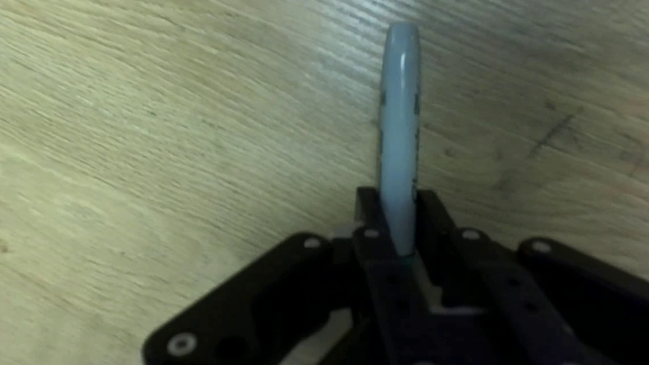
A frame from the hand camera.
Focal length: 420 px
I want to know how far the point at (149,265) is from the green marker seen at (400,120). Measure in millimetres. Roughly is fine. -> 148 millimetres.
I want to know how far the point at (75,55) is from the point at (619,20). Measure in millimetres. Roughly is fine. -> 245 millimetres.
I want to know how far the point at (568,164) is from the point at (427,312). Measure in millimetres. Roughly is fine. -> 130 millimetres.
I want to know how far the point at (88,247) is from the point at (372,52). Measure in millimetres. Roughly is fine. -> 174 millimetres.
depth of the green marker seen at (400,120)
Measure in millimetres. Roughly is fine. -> 155 millimetres.
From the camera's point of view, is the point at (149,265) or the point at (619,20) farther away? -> The point at (149,265).
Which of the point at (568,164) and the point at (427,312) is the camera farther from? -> The point at (568,164).
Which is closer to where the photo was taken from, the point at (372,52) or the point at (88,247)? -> The point at (372,52).
